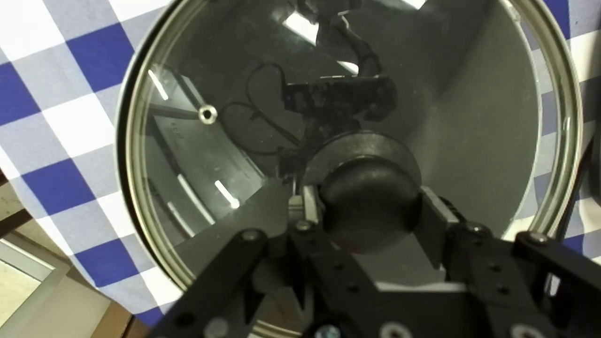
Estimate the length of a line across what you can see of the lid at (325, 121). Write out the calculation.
Actual size ≈ 25.1 cm
Opposite edges: (118, 153), (576, 83)
Size in the image = √((576 − 118)² + (153 − 83)²) = 463 px
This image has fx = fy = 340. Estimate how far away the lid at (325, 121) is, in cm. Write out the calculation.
Depth = focal length × actual size / size in the image = 340 × 25.1 / 463 = 18.4 cm
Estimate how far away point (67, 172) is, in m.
0.286
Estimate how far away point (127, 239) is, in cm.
31.0
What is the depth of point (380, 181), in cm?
14.9
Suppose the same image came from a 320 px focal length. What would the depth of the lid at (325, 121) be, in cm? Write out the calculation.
Depth = focal length × actual size / size in the image = 320 × 25.1 / 463 = 17.3 cm
